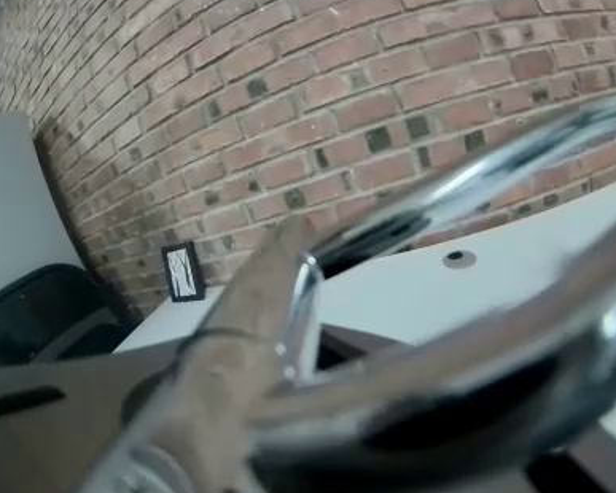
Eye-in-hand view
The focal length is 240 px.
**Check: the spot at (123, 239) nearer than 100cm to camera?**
Yes

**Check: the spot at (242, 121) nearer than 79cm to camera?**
Yes

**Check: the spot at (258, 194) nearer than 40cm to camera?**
No

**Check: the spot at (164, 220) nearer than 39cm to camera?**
No

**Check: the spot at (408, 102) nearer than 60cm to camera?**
Yes

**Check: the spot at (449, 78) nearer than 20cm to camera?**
No

